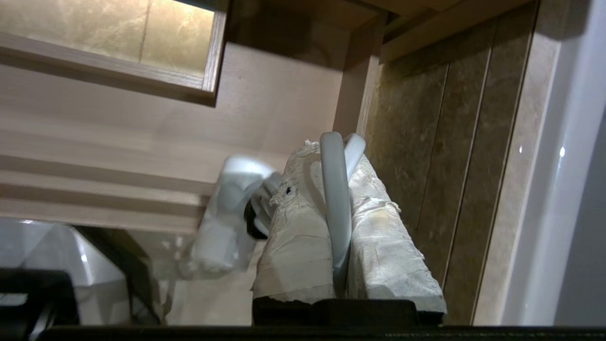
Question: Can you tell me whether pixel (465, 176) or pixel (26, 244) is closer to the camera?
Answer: pixel (465, 176)

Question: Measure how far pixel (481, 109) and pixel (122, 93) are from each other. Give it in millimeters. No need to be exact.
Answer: 593 millimeters

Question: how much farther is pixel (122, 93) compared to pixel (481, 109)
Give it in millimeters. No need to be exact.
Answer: 106 millimeters

